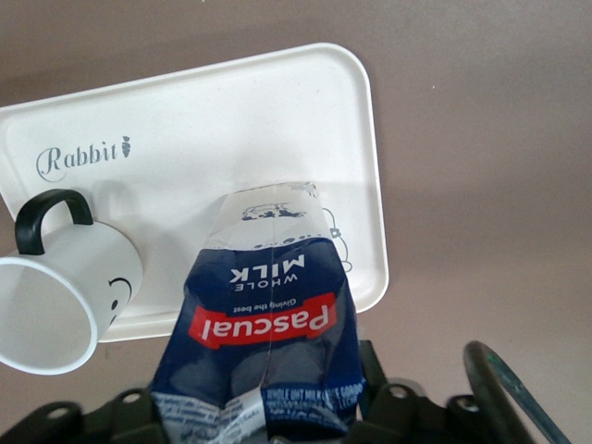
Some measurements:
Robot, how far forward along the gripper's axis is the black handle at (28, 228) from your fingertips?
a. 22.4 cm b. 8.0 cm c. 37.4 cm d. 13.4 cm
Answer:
b
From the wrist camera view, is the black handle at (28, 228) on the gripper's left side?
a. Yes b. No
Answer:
a
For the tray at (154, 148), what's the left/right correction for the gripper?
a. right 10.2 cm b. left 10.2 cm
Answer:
b
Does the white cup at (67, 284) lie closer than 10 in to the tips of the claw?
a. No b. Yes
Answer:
b
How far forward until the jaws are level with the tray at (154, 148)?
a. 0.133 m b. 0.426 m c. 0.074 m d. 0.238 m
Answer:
a
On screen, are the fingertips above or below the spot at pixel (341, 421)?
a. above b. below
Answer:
a
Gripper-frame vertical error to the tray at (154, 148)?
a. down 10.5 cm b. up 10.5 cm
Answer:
b
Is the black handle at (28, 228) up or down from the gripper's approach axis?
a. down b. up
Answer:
b
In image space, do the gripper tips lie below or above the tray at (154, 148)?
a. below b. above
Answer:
a
